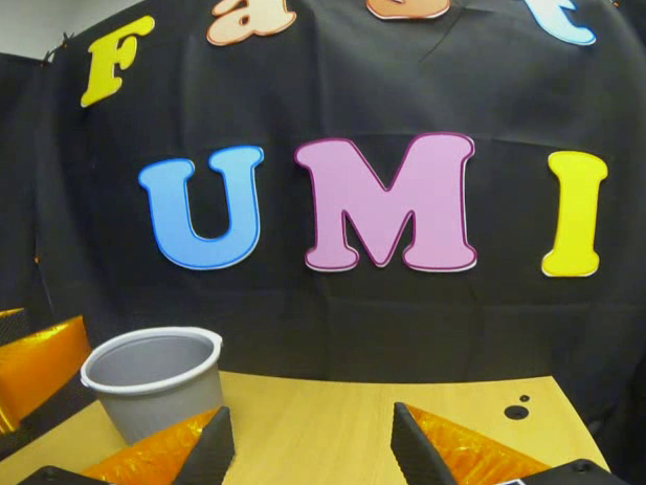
Is the counter near (321, 439) more distant from the camera than 200 mm? Answer: Yes
Which object has the greater depth, the spot at (200, 345) or the spot at (430, 149)? Answer: The spot at (430, 149)
Range to the spot at (357, 106), in millimetres? A rough figure will do. Answer: ~633 mm
If I'm looking through this camera, how far away is the spot at (397, 35), in millimetres? A rough figure will do. Answer: ~582 mm
So how far is the counter near (321, 439) from the spot at (124, 90), in millimetres? A rough figure will do. Answer: ~1086 mm
So how far away from us is the spot at (124, 90) in this picture, in millimetres? A rough figure will do. Answer: ~732 mm
Report the depth value at the spot at (332, 445). In millimetres, please. A rough figure will do. Answer: ~501 mm
